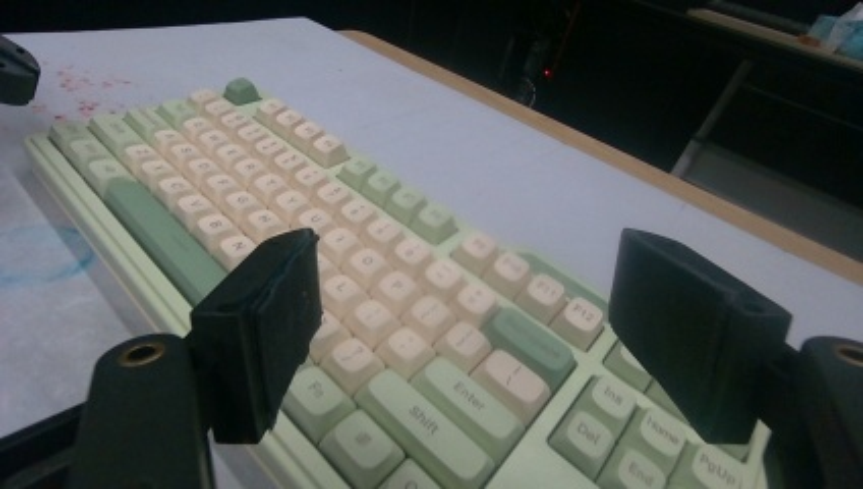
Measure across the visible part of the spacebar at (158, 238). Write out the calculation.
True size ≈ 1.6 cm
Opposite edges: (147, 249), (175, 223)
Apparent size = √((175 - 147)² + (249 - 223)²) = 38 px
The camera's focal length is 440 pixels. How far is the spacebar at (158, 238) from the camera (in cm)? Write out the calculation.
Depth = focal length × true size / apparent size = 440 × 1.6 / 38 = 18.5 cm
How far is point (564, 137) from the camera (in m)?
0.474
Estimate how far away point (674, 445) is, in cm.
15.0
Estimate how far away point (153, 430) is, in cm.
5.0
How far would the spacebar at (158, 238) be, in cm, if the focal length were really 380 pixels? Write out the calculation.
Depth = focal length × true size / apparent size = 380 × 1.6 / 38 = 16.0 cm
